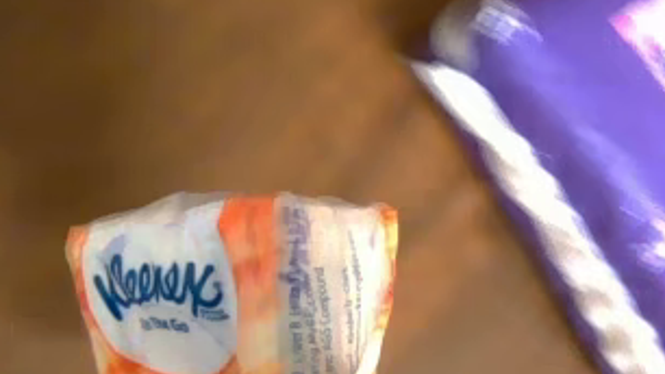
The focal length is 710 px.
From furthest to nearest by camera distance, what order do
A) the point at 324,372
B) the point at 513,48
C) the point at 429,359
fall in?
the point at 429,359
the point at 513,48
the point at 324,372

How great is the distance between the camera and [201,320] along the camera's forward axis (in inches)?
3.76

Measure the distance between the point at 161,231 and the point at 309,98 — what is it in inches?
4.06

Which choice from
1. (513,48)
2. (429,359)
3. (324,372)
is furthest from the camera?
(429,359)

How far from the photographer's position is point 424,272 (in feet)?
0.66

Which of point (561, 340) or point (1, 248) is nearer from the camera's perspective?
point (1, 248)

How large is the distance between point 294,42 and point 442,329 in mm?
91

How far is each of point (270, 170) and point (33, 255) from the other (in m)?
0.06

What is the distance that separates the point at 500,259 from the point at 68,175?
0.12 m

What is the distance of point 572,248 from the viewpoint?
187mm

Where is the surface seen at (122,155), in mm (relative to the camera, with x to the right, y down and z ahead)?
(-54, -8, 178)

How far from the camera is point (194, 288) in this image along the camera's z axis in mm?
95

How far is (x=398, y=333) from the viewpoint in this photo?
199 mm

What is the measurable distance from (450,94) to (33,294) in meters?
0.12

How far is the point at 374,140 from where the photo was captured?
20.0cm

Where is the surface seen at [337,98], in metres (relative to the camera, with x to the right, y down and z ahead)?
(0.001, -0.024, 0.197)

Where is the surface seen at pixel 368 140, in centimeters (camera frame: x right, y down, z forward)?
(1.0, -1.3, 19.9)

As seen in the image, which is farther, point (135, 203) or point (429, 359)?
point (429, 359)

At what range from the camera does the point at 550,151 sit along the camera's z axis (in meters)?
0.17

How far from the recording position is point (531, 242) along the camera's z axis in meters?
0.21

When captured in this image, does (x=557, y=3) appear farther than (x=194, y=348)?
Yes

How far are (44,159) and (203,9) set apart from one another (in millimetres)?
57

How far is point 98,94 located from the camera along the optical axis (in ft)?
0.58
